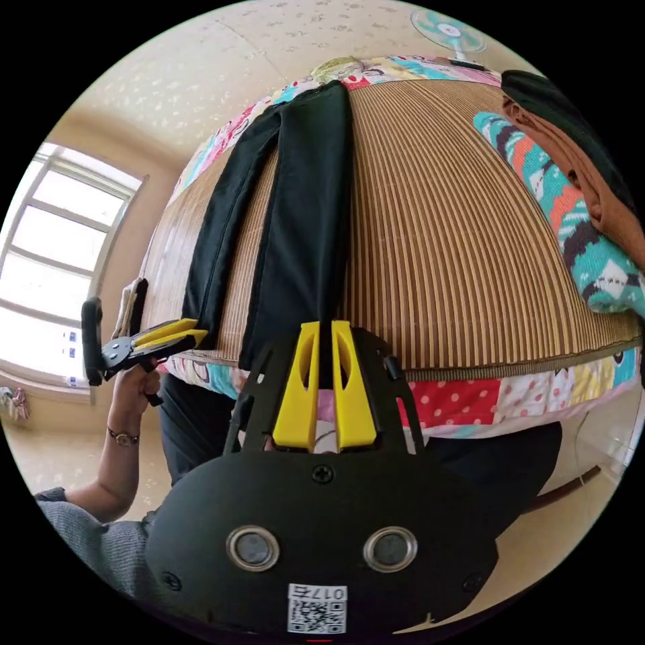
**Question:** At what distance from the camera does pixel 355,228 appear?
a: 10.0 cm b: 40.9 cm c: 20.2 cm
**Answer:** c: 20.2 cm

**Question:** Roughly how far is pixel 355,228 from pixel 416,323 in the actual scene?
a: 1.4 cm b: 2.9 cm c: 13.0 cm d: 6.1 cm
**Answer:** c: 13.0 cm

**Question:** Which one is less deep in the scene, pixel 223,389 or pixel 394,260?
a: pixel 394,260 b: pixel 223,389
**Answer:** a: pixel 394,260

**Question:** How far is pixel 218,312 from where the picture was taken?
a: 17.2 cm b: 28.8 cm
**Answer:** b: 28.8 cm

